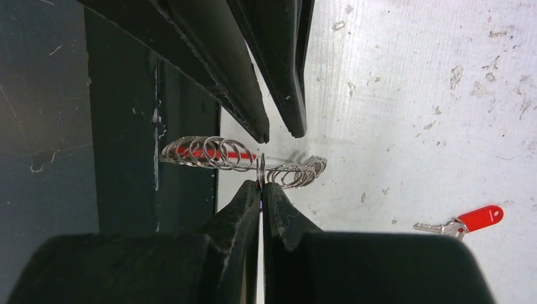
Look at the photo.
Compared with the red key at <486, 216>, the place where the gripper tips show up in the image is higher.
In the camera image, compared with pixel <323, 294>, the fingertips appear higher.
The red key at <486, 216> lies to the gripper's right.
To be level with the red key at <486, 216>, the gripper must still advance 2.0 in.
